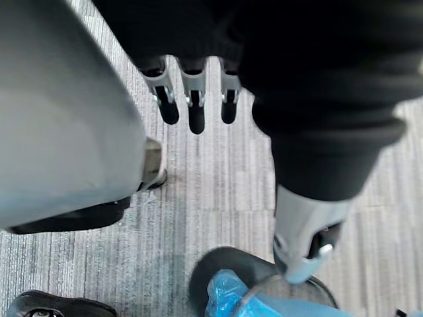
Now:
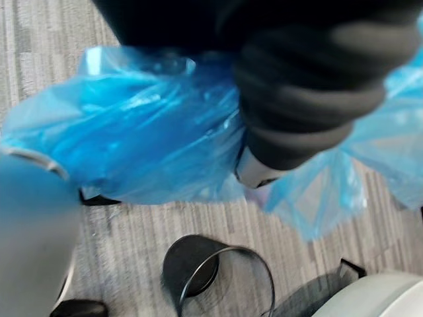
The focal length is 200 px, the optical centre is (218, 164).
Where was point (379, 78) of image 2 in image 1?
on the gripper
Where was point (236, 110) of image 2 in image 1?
out of view
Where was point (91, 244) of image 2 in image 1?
[115, 234]
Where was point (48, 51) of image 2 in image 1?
hidden
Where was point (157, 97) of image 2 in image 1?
out of view
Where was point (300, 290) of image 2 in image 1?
out of view
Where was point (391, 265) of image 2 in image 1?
out of view
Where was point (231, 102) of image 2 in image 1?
out of view
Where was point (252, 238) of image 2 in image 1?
hidden
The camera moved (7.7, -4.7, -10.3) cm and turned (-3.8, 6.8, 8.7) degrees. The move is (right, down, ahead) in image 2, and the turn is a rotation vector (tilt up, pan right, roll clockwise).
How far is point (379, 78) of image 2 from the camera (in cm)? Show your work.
Match in image 1: it moves with the camera, so can't triangulate
Depth by eye ≈ 4.1 cm
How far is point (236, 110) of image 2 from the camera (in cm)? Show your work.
Match in image 1: out of view, so can't triangulate
Depth by eye ≈ 7.6 cm
